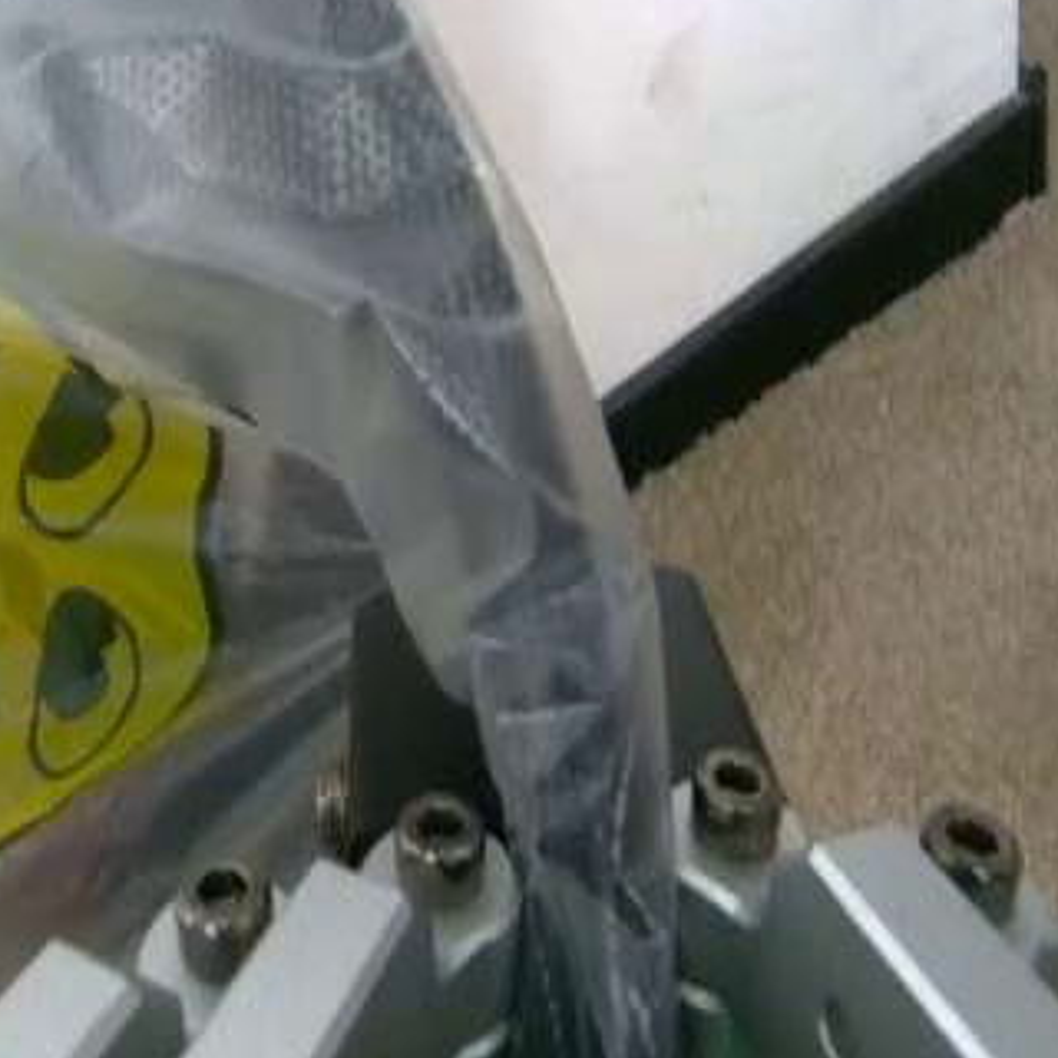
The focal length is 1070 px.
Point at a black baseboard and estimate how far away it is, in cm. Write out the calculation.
Location: (924, 219)
Endpoints: (811, 244), (868, 317)
Size in the image = √((868 - 811)² + (317 - 244)²) = 93 px
Actual size ≈ 4.7 cm
Distance = focal length · actual size / size in the image = 1070 · 4.7 / 93 = 54.1 cm
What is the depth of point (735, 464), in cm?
54.7
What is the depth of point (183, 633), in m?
0.15
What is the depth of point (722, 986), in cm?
9.0
